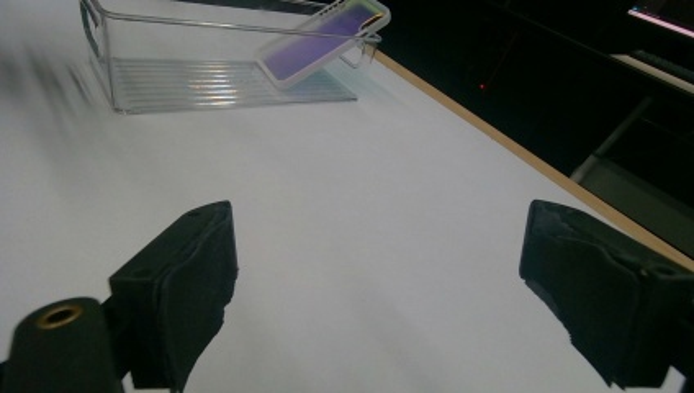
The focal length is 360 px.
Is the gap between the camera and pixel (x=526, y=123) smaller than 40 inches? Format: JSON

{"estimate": false}

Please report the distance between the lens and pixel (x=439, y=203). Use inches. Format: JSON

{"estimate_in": 12.1}

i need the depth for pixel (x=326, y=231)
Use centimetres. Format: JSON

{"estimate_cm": 24.2}

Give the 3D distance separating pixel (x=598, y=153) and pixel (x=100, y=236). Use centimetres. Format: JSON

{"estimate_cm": 170.2}

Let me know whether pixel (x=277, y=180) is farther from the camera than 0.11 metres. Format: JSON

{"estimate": true}

